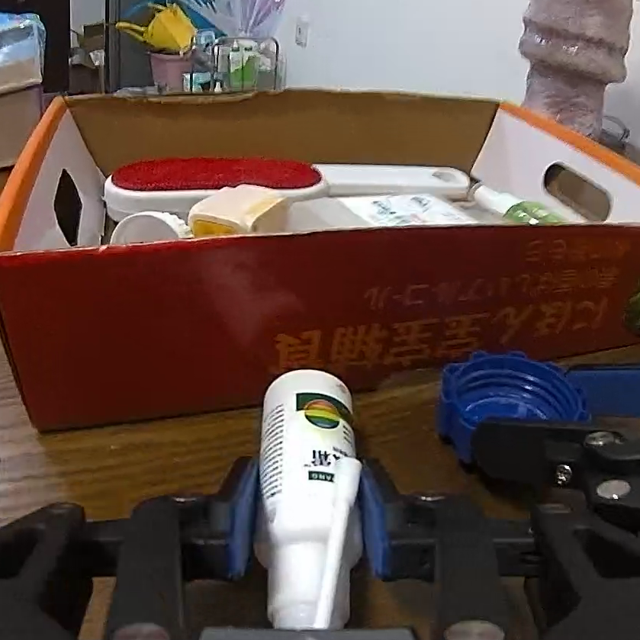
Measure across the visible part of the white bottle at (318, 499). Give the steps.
Real span ≈ 2.2 cm
Edges: (262, 499), (354, 499)
Span in pixels = 354 - 262 = 92 px
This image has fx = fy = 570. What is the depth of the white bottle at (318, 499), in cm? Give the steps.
Distance = focal length * real span / span in pixels = 570 * 2.2 / 92 = 13.6 cm
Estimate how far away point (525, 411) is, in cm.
18.2
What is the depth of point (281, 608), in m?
0.113
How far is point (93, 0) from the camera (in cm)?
368.6
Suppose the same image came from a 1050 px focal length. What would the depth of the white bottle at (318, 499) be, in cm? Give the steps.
Distance = focal length * real span / span in pixels = 1050 * 2.2 / 92 = 25.1 cm
